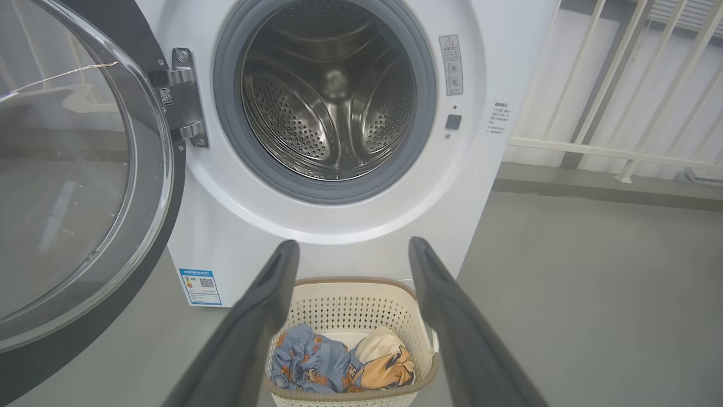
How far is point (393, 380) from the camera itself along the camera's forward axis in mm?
431

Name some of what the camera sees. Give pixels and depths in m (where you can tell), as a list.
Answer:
- clothes (332, 368): 0.484 m
- washing machine door (85, 169)

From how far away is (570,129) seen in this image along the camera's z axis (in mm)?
1375

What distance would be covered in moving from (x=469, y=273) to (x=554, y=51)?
1074mm

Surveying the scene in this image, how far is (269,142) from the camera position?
1.539ft

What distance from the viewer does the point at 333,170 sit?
0.510 m

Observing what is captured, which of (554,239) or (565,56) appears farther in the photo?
(565,56)

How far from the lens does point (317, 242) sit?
20.59 inches

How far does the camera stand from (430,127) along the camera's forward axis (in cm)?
44.2

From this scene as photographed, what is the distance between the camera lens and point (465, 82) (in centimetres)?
40.9

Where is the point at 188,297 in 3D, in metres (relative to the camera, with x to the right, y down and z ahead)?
(-0.359, 0.206, 0.574)

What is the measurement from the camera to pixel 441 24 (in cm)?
36.7

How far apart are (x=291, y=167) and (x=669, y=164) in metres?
1.911

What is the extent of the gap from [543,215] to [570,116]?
567 millimetres

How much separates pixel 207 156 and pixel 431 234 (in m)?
0.406

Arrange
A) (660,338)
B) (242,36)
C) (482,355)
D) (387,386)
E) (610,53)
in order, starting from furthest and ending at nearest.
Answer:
(610,53) > (660,338) > (387,386) > (242,36) > (482,355)

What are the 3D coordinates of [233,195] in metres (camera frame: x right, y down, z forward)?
(-0.219, -0.003, 0.475)

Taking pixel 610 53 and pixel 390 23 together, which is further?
pixel 610 53
